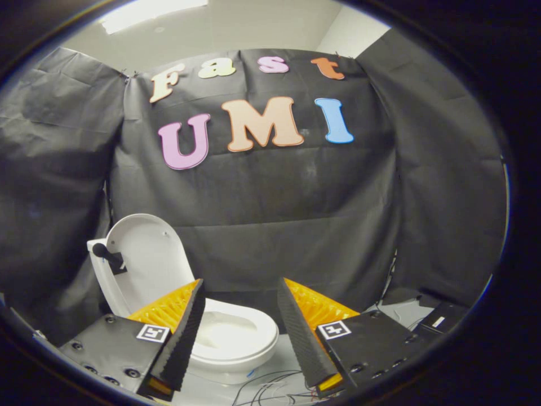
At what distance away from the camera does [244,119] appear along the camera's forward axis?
762 millimetres

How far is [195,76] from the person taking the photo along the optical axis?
2.461ft

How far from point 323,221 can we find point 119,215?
1.036 meters

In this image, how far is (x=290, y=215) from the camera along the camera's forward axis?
2.672 feet

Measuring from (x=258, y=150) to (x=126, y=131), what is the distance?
0.803 meters

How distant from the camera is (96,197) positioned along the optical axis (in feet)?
2.049

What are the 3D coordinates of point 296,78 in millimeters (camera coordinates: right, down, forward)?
(173, -773, 774)

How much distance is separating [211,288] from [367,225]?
837mm

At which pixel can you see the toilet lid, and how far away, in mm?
[149, 256], 514 mm

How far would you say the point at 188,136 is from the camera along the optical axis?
78.1 cm

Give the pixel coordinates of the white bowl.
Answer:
(234,338)

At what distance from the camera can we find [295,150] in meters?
0.789

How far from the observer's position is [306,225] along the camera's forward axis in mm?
818

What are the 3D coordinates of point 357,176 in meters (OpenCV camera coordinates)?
(0.421, -0.148, 0.811)

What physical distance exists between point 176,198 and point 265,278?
1.979 feet

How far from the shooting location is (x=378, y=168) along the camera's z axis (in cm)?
81.7
